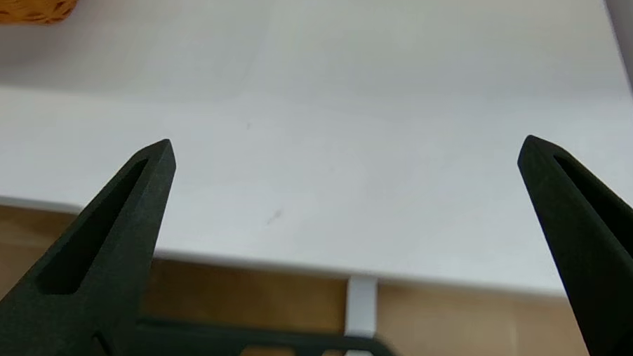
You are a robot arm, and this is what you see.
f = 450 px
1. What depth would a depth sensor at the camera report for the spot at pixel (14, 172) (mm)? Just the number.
319
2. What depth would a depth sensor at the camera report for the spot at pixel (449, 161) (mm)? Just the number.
366
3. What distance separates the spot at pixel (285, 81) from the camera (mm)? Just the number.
387
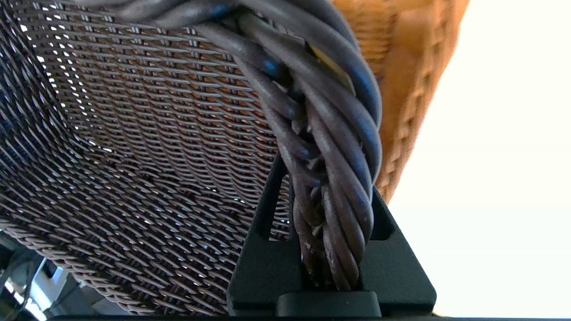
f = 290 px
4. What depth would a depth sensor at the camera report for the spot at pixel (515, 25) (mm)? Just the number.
232
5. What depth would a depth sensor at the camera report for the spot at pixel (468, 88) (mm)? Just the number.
266
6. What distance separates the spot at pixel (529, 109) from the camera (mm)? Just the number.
254
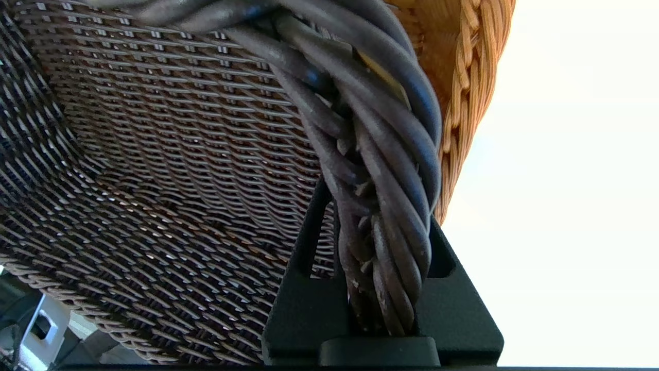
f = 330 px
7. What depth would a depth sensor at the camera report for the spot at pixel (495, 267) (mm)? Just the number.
323
